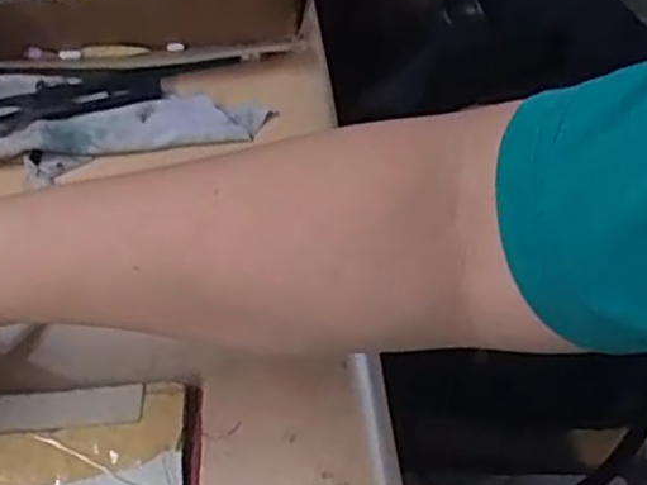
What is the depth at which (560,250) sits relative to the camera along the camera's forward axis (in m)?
0.240

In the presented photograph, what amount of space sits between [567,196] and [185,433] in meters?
0.198

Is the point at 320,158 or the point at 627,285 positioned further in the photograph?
the point at 320,158

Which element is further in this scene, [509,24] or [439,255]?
[509,24]

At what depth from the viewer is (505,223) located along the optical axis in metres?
0.254

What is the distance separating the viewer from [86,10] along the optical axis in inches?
18.58

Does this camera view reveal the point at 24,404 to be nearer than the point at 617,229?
No

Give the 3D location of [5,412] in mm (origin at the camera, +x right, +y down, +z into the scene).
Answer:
(-135, 72, 350)

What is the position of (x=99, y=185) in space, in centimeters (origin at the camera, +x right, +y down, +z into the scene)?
(-8.2, -2.1, 30.1)

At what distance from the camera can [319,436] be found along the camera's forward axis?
0.352 m

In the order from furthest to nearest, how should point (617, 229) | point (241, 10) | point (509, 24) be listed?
1. point (509, 24)
2. point (241, 10)
3. point (617, 229)

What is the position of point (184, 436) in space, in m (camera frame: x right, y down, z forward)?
(-0.060, 0.083, 0.348)

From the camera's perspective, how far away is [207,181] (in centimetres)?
28.7

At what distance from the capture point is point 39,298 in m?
0.294

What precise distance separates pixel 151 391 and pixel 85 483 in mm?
46

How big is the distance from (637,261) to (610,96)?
5.2 cm

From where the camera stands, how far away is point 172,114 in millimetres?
468

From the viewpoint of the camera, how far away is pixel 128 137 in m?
0.461

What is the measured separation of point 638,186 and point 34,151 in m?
0.335

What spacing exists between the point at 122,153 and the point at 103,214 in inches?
6.88

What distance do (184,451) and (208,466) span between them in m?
0.012

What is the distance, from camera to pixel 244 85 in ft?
1.618

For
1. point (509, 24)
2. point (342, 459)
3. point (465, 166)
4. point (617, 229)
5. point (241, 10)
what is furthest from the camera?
point (509, 24)
